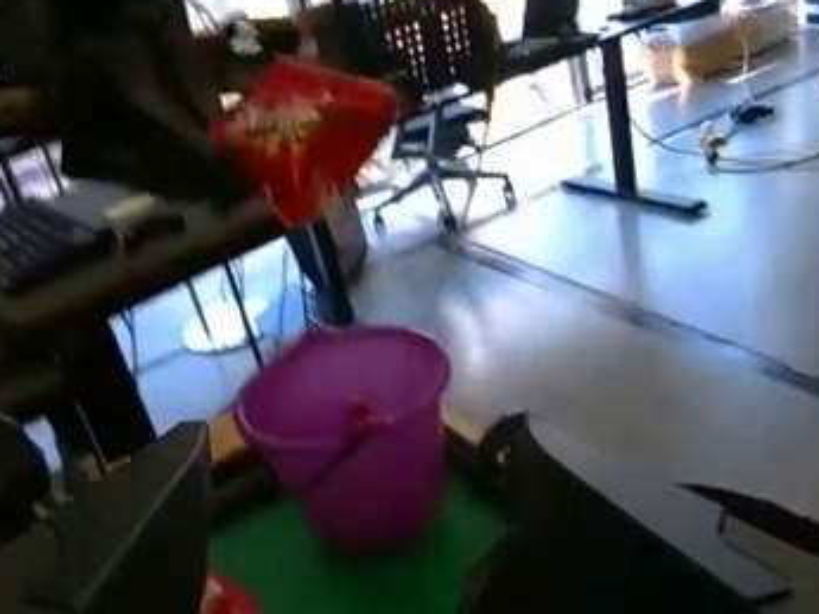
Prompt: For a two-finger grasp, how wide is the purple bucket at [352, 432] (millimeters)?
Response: About 145 mm across.

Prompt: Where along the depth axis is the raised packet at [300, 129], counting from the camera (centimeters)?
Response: 25.8 cm, roughly.

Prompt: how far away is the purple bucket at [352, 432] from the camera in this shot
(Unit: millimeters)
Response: Looks like 509 mm.

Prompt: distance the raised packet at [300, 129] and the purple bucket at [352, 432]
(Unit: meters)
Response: 0.288 m or so.

